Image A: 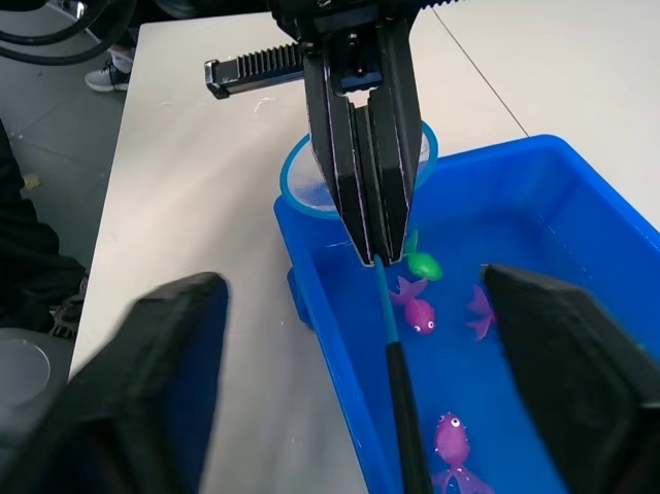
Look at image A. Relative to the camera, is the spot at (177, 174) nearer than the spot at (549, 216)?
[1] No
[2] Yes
[1] No
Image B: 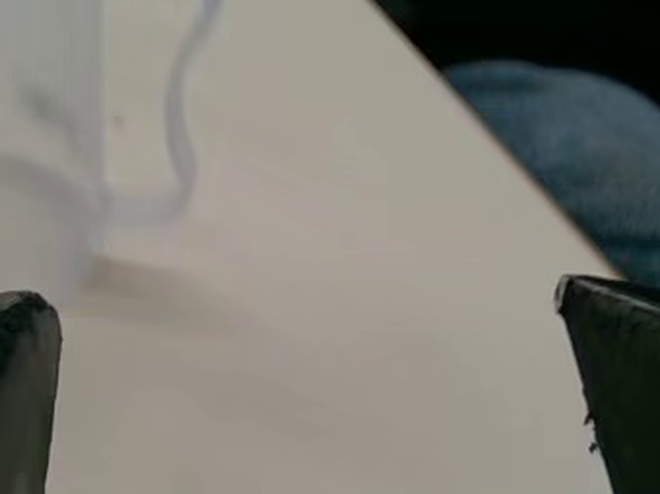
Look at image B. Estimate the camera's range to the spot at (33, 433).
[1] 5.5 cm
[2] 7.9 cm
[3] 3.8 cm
[2] 7.9 cm
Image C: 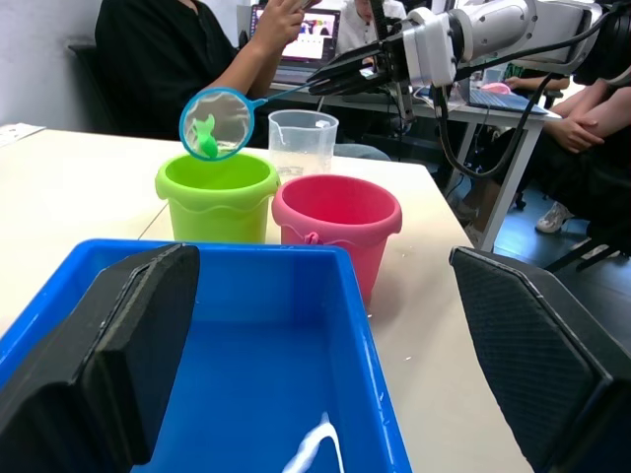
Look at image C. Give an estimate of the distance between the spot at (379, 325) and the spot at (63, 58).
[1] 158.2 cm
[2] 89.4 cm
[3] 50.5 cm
[2] 89.4 cm
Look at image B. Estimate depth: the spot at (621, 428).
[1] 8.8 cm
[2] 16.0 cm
[1] 8.8 cm
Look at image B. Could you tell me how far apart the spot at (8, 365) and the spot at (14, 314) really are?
0.8 cm
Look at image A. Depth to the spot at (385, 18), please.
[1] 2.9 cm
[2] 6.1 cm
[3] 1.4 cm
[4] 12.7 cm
[4] 12.7 cm
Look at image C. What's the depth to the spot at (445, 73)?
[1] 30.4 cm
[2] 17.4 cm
[1] 30.4 cm
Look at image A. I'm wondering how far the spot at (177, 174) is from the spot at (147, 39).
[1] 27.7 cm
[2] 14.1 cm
[1] 27.7 cm
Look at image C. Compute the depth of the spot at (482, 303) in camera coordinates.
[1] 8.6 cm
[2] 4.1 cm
[1] 8.6 cm
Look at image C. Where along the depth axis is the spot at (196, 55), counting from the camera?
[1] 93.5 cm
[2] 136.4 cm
[1] 93.5 cm
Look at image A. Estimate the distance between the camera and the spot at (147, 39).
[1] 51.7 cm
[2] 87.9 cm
[1] 51.7 cm
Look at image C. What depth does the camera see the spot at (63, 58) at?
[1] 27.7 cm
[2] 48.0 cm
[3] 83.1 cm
[3] 83.1 cm
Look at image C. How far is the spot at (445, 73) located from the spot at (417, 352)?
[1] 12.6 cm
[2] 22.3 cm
[2] 22.3 cm
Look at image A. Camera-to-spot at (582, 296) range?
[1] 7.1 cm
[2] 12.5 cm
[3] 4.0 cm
[1] 7.1 cm
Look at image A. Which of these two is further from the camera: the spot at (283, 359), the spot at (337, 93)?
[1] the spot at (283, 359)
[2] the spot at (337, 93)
[1] the spot at (283, 359)
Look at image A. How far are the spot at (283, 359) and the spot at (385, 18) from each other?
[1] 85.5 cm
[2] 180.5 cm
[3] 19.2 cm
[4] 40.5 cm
[3] 19.2 cm
